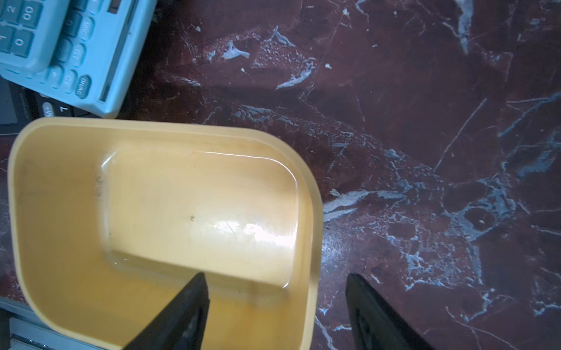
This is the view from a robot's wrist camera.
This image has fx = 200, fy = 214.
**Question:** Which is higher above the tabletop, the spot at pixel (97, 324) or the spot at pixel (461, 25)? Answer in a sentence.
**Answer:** The one that's higher is the spot at pixel (97, 324).

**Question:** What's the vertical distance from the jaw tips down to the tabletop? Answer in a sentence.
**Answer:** To bring its tips level with the tabletop, the hand must descend 3.6 inches.

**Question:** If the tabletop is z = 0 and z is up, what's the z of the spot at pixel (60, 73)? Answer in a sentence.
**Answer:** Relative to the tabletop, the height of the spot at pixel (60, 73) is 1.6 inches.

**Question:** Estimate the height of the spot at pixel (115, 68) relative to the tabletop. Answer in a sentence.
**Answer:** The spot at pixel (115, 68) is 1.4 inches above the tabletop.

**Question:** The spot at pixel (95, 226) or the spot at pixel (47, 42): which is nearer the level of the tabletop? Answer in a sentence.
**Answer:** The one that's lower is the spot at pixel (95, 226).

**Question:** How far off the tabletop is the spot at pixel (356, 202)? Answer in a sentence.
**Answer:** Measured up from the tabletop, the spot at pixel (356, 202) is at 0.0 inches.

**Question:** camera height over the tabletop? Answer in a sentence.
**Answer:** The lens's height over the tabletop is 7.1 inches.

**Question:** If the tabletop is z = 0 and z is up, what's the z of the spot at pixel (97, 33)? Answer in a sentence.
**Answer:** Measured up from the tabletop, the spot at pixel (97, 33) is at 1.4 inches.

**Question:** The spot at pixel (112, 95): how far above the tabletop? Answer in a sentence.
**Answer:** The spot at pixel (112, 95) is 1.5 inches above the tabletop.

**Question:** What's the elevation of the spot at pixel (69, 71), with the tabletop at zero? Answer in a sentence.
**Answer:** Relative to the tabletop, the height of the spot at pixel (69, 71) is 1.6 inches.

